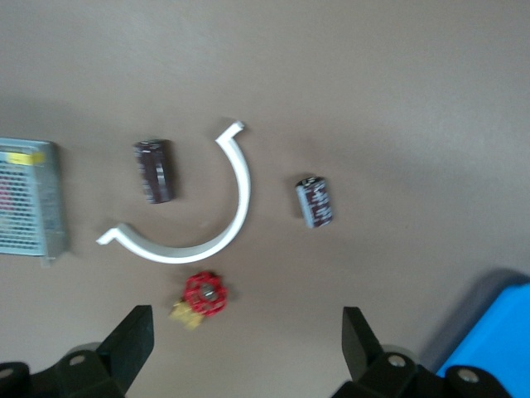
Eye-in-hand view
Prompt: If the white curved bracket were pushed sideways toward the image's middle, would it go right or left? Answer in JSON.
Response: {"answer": "right"}

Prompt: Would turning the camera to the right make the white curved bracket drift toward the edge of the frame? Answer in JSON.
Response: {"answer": "yes"}

